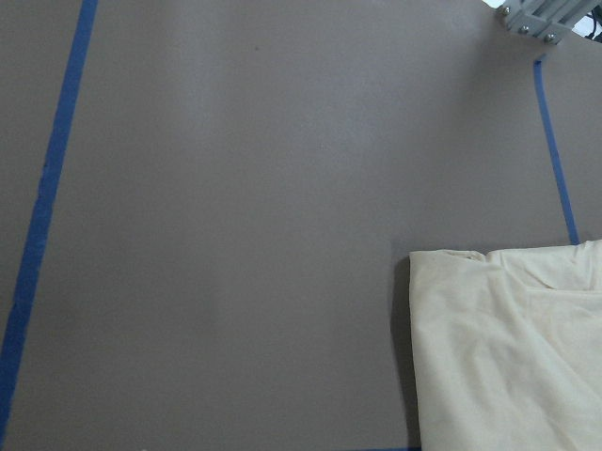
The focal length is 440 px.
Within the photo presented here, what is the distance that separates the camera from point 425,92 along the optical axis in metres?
0.37

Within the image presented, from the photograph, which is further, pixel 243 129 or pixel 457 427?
pixel 243 129

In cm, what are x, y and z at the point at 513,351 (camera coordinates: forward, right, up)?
(30.5, 14.8, -8.7)

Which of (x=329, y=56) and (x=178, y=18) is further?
(x=329, y=56)

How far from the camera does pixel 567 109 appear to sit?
16.72 inches

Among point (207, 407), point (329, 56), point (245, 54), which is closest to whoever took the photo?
point (207, 407)

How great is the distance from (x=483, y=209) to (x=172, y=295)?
0.25 metres

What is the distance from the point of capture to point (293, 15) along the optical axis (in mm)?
357

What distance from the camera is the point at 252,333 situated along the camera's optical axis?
0.861ft

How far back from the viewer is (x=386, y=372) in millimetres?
281

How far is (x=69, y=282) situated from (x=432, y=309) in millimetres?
226

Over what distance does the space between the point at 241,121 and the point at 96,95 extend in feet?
0.31

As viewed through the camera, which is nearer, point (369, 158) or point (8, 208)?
point (8, 208)

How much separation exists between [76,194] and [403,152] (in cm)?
23.3

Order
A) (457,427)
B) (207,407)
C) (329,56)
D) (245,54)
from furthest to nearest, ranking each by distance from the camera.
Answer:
(329,56) → (245,54) → (457,427) → (207,407)

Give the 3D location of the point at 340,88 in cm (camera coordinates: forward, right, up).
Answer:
(34.6, 3.1, 11.0)

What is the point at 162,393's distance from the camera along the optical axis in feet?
0.78

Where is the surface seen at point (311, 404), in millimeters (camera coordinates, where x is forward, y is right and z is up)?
(259, 6, -105)

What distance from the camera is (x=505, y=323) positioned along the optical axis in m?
0.31

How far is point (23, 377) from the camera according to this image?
0.22 meters

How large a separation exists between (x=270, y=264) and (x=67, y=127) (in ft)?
0.50

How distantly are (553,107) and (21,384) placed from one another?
1.556 feet

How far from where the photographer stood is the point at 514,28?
17.05 inches
